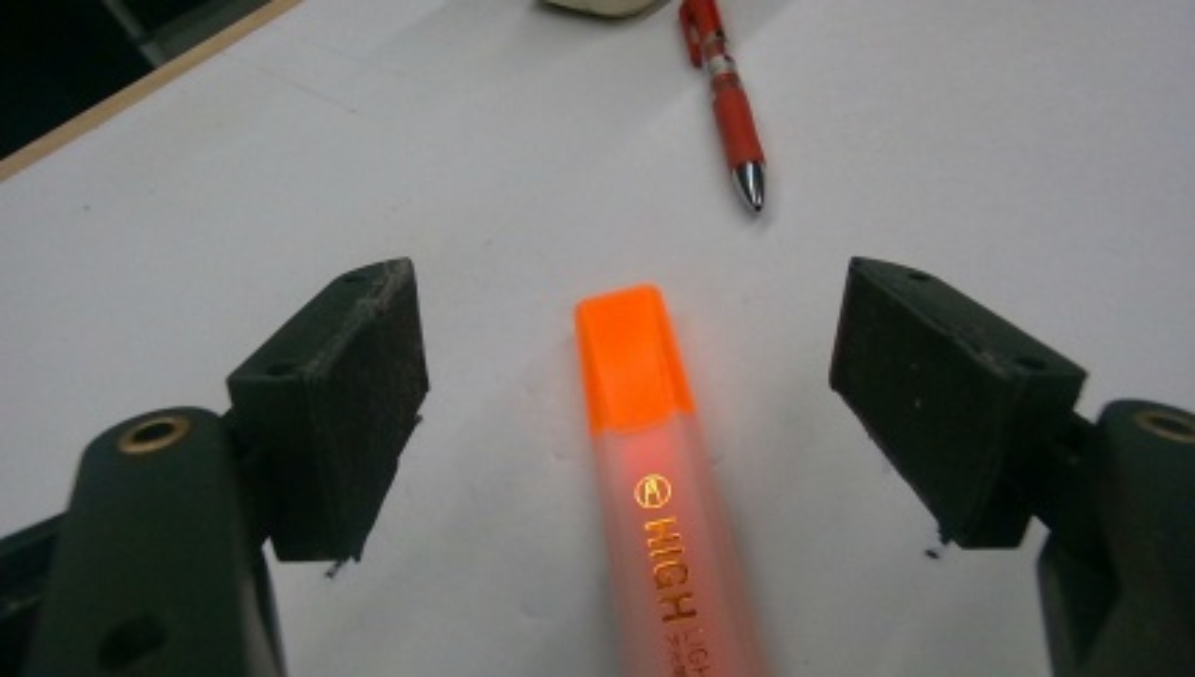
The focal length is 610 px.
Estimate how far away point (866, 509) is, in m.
0.124
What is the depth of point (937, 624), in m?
0.109
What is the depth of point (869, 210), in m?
0.172
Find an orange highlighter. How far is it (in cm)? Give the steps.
Pixel: (649, 466)
Endpoints: (602, 499), (713, 478)
Size in pixels = √((713 - 602)² + (499 - 478)²) = 113 px
True size ≈ 2.3 cm
Depth = focal length · true size / size in pixels = 610 · 2.3 / 113 = 12.4 cm
